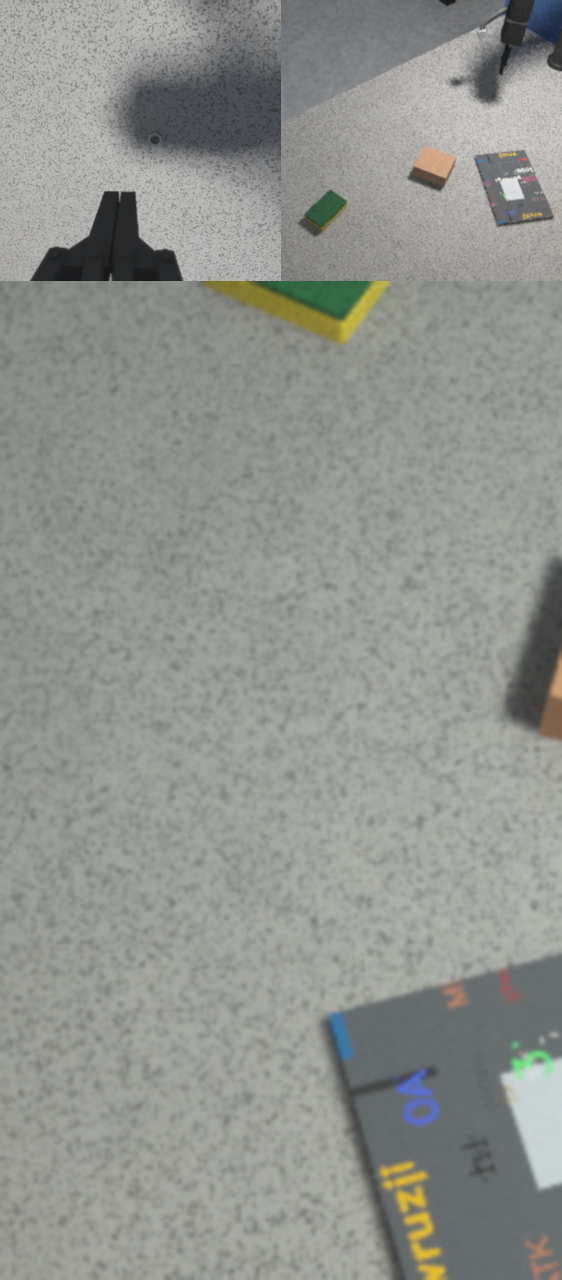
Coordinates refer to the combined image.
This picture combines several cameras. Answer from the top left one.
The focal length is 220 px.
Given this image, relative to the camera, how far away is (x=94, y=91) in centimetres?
20.8

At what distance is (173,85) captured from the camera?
19.2 cm

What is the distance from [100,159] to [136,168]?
0.133 feet

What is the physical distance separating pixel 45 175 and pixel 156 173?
0.136m

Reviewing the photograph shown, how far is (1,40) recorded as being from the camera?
209 millimetres

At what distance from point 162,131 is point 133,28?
0.094 m

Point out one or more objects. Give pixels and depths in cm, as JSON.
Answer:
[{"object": "nut", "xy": [152, 141], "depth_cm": 21.1}]

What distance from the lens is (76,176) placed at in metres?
0.249

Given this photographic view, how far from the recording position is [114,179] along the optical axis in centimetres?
24.0

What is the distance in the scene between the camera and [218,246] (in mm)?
243

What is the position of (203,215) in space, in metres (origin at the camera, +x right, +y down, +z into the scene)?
(0.068, 0.080, 0.232)

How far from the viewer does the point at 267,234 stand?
0.225 meters

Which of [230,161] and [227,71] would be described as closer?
[227,71]

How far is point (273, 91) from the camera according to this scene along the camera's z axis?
0.583ft

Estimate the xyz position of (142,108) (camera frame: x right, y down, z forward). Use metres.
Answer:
(0.002, -0.030, 0.205)

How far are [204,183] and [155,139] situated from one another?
68mm
